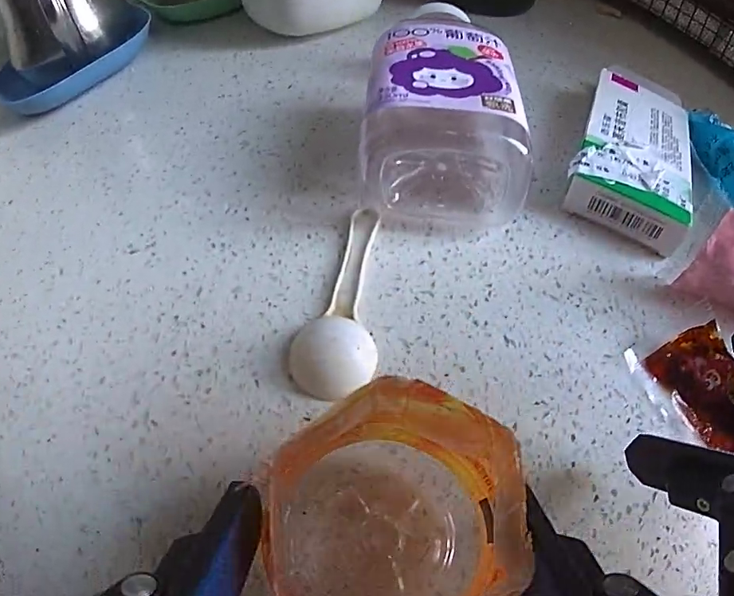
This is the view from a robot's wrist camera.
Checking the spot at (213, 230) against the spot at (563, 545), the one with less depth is the spot at (563, 545).
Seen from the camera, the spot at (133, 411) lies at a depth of 15.8cm.
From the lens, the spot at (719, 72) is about 30.4cm away.
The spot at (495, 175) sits 16.8cm from the camera.
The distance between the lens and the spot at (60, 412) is 15.7cm.
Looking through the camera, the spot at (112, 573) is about 12.8cm away.
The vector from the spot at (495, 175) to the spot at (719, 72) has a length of 32.5cm.
